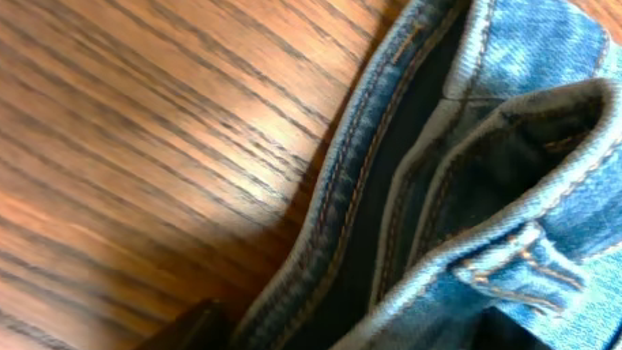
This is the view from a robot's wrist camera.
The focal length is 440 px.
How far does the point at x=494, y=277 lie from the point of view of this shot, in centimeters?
The distance between the lens and the point at x=494, y=277 is 7.8 centimeters.
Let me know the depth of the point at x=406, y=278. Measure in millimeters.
The distance from the camera to the point at x=406, y=278 is 76 millimeters.
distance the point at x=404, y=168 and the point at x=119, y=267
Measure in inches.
The point at x=119, y=267 lies at a distance from the point at x=404, y=168 of about 2.5 inches.
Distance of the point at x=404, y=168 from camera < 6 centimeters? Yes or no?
No.
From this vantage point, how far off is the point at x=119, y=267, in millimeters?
In this image, the depth of the point at x=119, y=267 is roughly 95 millimeters.
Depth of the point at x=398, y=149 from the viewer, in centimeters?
The point at x=398, y=149 sits 9.2 centimeters from the camera.
